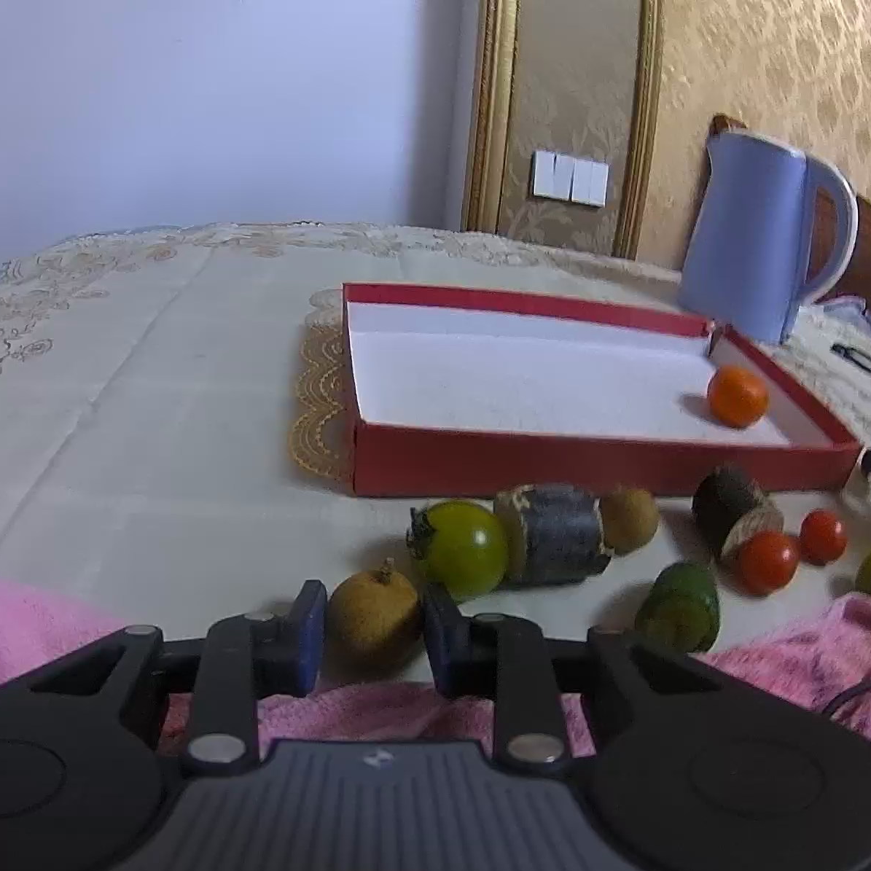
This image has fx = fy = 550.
### In standard pixel coordinates, does the pale blue plastic kettle at 746,278 have a larger x-coordinate than the green tomato at 458,547?
Yes.

### Which half of the picture would contain the pale blue plastic kettle at 746,278, right or left, after a flip that keeps the top and bottom edges where they are?
Left.

